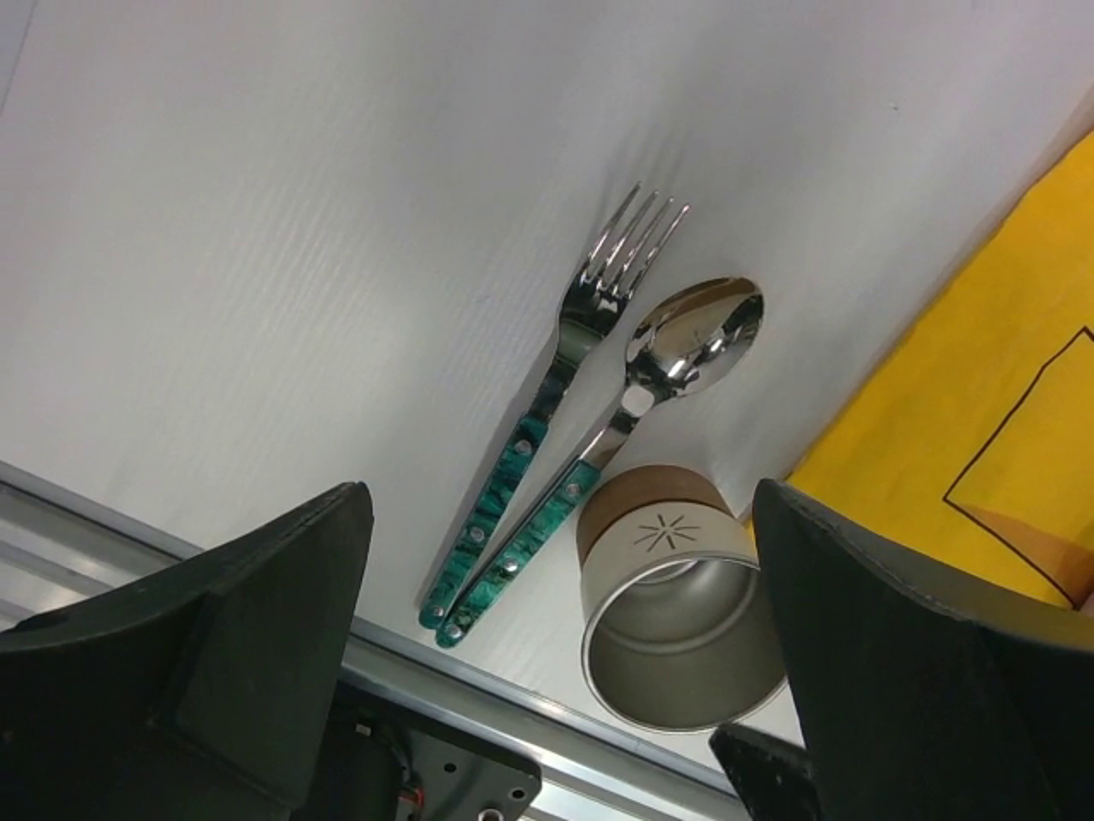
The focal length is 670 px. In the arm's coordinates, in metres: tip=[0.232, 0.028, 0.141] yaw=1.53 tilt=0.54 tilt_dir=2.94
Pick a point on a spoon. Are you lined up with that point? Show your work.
Spoon: pixel (696, 334)
Going straight down, the gripper lands at: (534, 355)
Gap right in the picture ≈ 0.060 m
Gap up in the picture ≈ 0.011 m
Picture right, in the arm's axes = (cos(yaw), sin(yaw)) = (cos(1.53), sin(1.53)) = (0.041, 0.999)
Picture up, in the arm's axes = (-sin(yaw), cos(yaw)) = (-0.999, 0.041)
Move = gap right × picture right + gap up × picture up = 0.060 × (0.041, 0.999) + 0.011 × (-0.999, 0.041) = (-0.009, 0.060) m
New position = tip + move = (0.232, 0.028) + (-0.009, 0.060) = (0.223, 0.088) m
Length of the move = √((-0.009)² + 0.060²) = 0.061 m
Lined up (within 0.02 m)? 0.061 ≥ 0.02, so no
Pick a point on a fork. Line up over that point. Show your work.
Fork: pixel (617, 260)
Going straight down, the gripper lands at: (534, 355)
Gap right in the picture ≈ 0.033 m
Gap up in the picture ≈ 0.037 m
Picture right, in the arm's axes = (cos(yaw), sin(yaw)) = (cos(1.53), sin(1.53)) = (0.041, 0.999)
Picture up, in the arm's axes = (-sin(yaw), cos(yaw)) = (-0.999, 0.041)
Move = gap right × picture right + gap up × picture up = 0.033 × (0.041, 0.999) + 0.037 × (-0.999, 0.041) = (-0.036, 0.034) m
New position = tip + move = (0.232, 0.028) + (-0.036, 0.034) = (0.196, 0.062) m
Length of the move = √((-0.036)² + 0.034²) = 0.050 m
Lined up already (within 0.02 m)? 0.050 ≥ 0.02, so no
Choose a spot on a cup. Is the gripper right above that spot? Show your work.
Cup: pixel (681, 657)
Going straight down, the gripper lands at: (534, 355)
Gap right in the picture ≈ 0.055 m
Gap up in the picture ≈ -0.117 m
Picture right, in the arm's axes = (cos(yaw), sin(yaw)) = (cos(1.53), sin(1.53)) = (0.041, 0.999)
Picture up, in the arm's axes = (-sin(yaw), cos(yaw)) = (-0.999, 0.041)
Move = gap right × picture right + gap up × picture up = 0.055 × (0.041, 0.999) + (-0.117) × (-0.999, 0.041) = (0.119, 0.050) m
New position = tip + move = (0.232, 0.028) + (0.119, 0.050) = (0.351, 0.078) m
Length of the move = √(0.119² + 0.050²) = 0.129 m
Lined up (within 0.02 m)? 0.129 ≥ 0.02, so no
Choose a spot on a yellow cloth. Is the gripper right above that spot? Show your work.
Yellow cloth: pixel (959, 454)
Going straight down, the gripper lands at: (534, 355)
Gap right in the picture ≈ 0.188 m
Gap up in the picture ≈ -0.050 m
Picture right, in the arm's axes = (cos(yaw), sin(yaw)) = (cos(1.53), sin(1.53)) = (0.041, 0.999)
Picture up, in the arm's axes = (-sin(yaw), cos(yaw)) = (-0.999, 0.041)
Move = gap right × picture right + gap up × picture up = 0.188 × (0.041, 0.999) + (-0.050) × (-0.999, 0.041) = (0.058, 0.186) m
New position = tip + move = (0.232, 0.028) + (0.058, 0.186) = (0.290, 0.214) m
Length of the move = √(0.058² + 0.186²) = 0.195 m
Lined up (within 0.02 m)? 0.195 ≥ 0.02, so no
